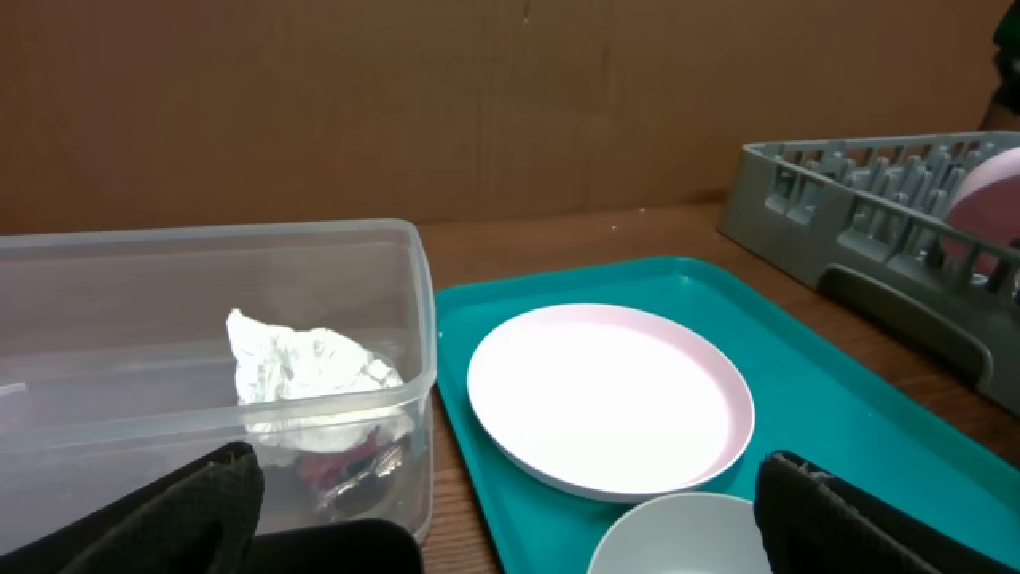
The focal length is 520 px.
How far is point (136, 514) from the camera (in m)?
0.07
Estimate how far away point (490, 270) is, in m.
0.53
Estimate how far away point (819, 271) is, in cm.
51.2
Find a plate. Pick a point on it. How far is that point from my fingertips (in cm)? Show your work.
Where the fingertips would meet: pixel (506, 472), depth ≈ 9.5 cm
Plate: pixel (611, 397), depth ≈ 35.8 cm
Ahead = object depth - fingertip depth = 35.8 - 9.5 = 26.3 cm
Right of the fingertips ≈ 7.0 cm
Down from the fingertips ≈ 4.1 cm
Straight-line distance = sqrt(ahead^2 + right^2 + down^2) = sqrt(26.3^2 + 7.0^2 + 4.1^2) = 27.5 cm
